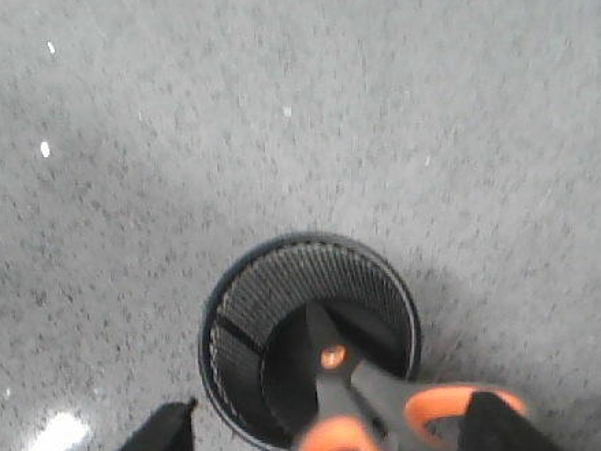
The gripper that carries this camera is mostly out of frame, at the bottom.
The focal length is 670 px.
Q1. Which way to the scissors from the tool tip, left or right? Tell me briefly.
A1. Looks like right.

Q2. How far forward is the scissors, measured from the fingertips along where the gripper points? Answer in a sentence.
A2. That'd be 10.4 cm.

